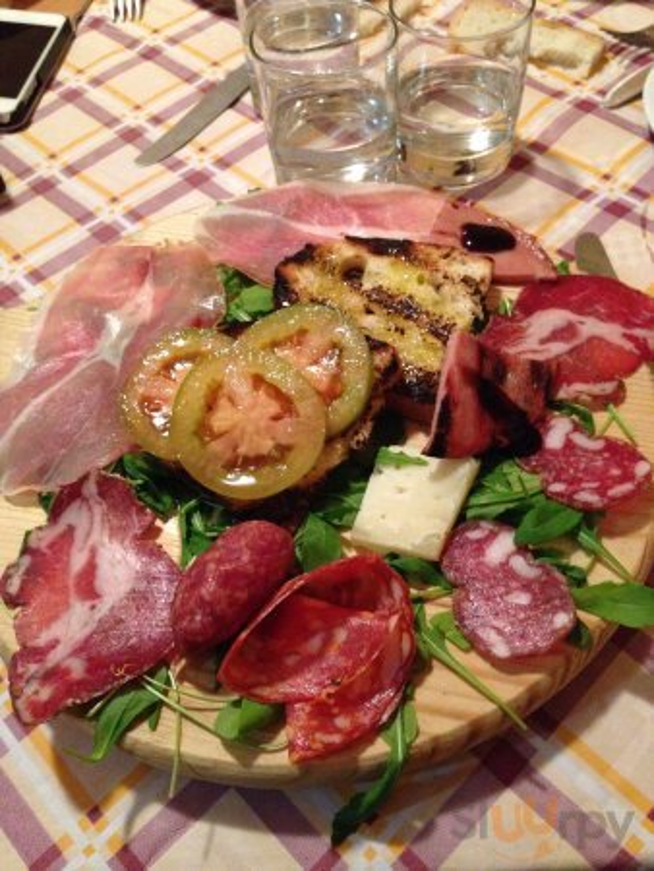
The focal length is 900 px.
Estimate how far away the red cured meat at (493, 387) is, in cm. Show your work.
Edges: (464, 330), (464, 458)
Physical size parallel to the image plane ~ 5.8 cm
Apparent size = 458 - 330 = 128 px
Depth = focal length * physical size / apparent size = 900 * 5.8 / 128 = 40.8 cm
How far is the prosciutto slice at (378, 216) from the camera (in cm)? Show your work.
Edges: (199, 238), (536, 241)
Physical size parallel to the image plane ~ 19.8 cm
Apparent size = sqrt((536 - 199)**2 + (241 - 238)**2) = 337 px
Depth = focal length * physical size / apparent size = 900 * 19.8 / 337 = 52.9 cm
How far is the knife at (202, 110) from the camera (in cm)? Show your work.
Edges: (140, 165), (249, 72)
Physical size parallel to the image plane ~ 11.2 cm
Apparent size = sqrt((249 - 140)**2 + (165 - 72)**2) = 143 px
Depth = focal length * physical size / apparent size = 900 * 11.2 / 143 = 70.5 cm
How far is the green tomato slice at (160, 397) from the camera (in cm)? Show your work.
Edges: (212, 328), (154, 456)
Physical size parallel to the image plane ~ 6.7 cm
Apparent size = sqrt((212 - 154)**2 + (456 - 328)**2) = 141 px
Depth = focal length * physical size / apparent size = 900 * 6.7 / 141 = 42.8 cm
